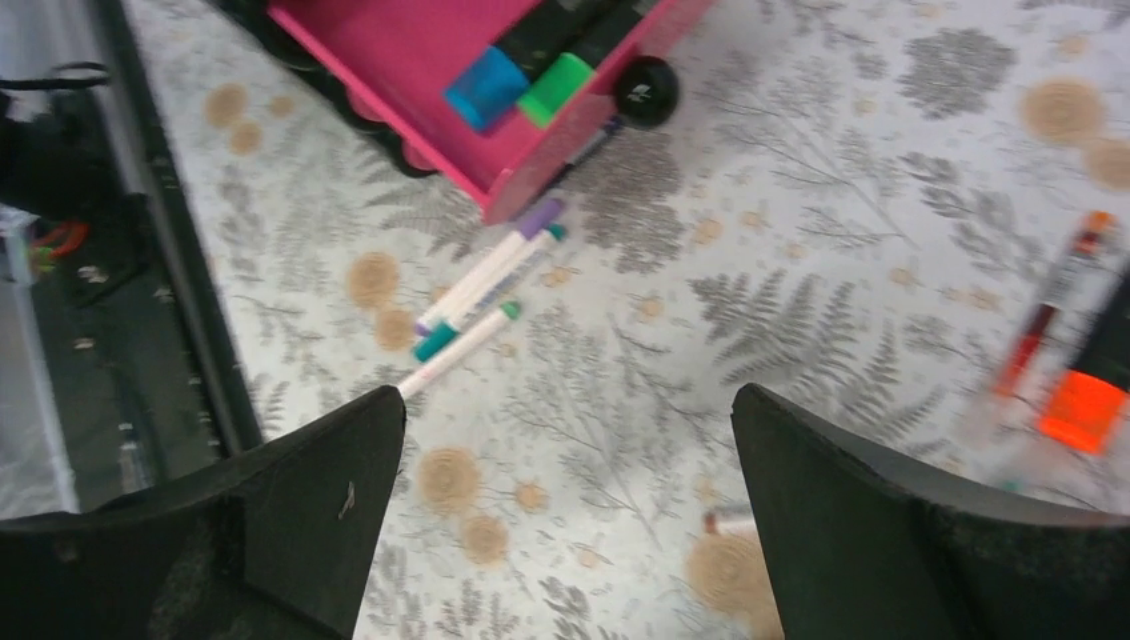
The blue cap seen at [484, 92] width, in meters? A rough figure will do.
0.03 m

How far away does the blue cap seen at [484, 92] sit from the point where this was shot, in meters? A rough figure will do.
0.26 m

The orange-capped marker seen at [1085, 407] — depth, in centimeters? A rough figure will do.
27 cm

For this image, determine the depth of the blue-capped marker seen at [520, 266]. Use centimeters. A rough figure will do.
37 cm

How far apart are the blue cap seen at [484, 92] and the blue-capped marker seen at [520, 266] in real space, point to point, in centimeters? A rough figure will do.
13 cm

